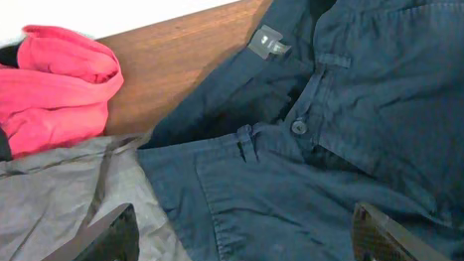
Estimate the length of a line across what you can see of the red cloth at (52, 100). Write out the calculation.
Real span ~ 14.3 cm
Edges: (25, 38), (72, 145)
Apparent span = sqrt((72 - 25)**2 + (145 - 38)**2) = 117 px
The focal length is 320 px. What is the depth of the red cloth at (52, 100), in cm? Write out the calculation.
Distance = focal length * real span / apparent span = 320 * 14.3 / 117 = 39.1 cm
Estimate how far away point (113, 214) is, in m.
0.083
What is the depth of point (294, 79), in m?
0.398
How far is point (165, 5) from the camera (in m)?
0.413
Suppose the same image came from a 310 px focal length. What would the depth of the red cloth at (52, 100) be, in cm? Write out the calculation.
Distance = focal length * real span / apparent span = 310 * 14.3 / 117 = 37.9 cm
